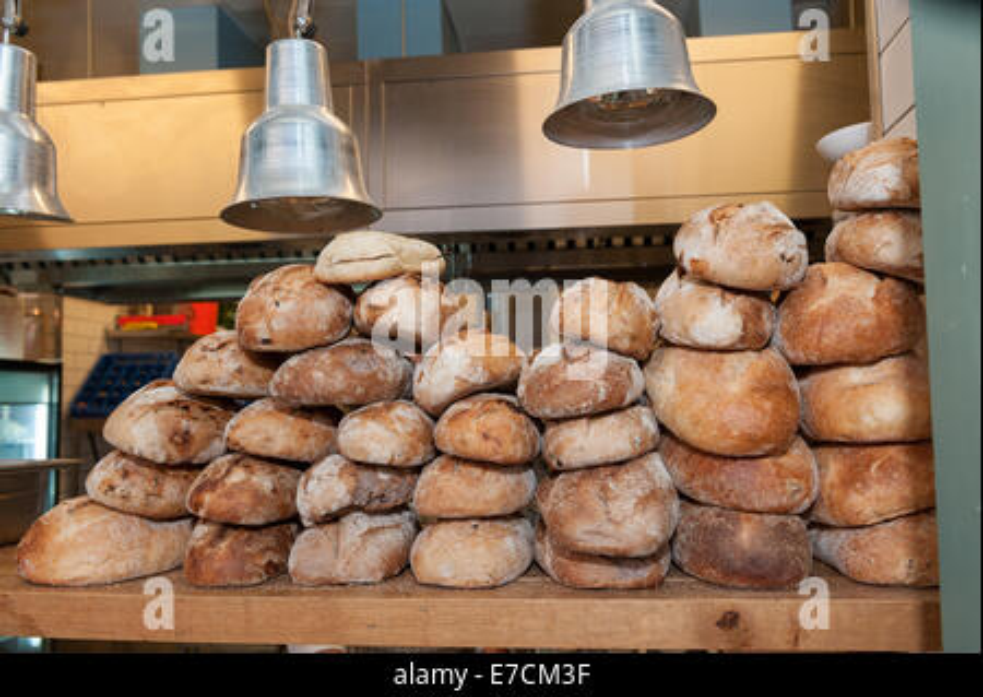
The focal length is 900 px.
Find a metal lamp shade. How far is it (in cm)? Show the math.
Position in the image: (300, 154)
Edge pixels: (293, 40), (304, 232)
Apparent size = sqrt((304 - 293)^2 + (232 - 40)^2) = 192 px
True size ≈ 31.5 cm
Distance from the camera = focal length * true size / apparent size = 900 * 31.5 / 192 = 147.7 cm
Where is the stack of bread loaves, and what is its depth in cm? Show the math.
Position in the image: (868, 374)
Edge pixels: (863, 151), (872, 580)
Apparent size = sqrt((872 - 863)^2 + (580 - 151)^2) = 429 px
True size ≈ 57.5 cm
Distance from the camera = focal length * true size / apparent size = 900 * 57.5 / 429 = 120.6 cm
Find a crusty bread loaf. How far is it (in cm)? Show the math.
Position in the image: (99, 545)
Edge pixels: (18, 549), (186, 540)
Apparent size = sqrt((186 - 18)^2 + (549 - 540)^2) = 168 px
True size ≈ 24.4 cm
Distance from the camera = focal length * true size / apparent size = 900 * 24.4 / 168 = 130.7 cm
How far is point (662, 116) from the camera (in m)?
1.501
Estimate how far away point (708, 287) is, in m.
1.239
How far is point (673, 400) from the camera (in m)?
1.234
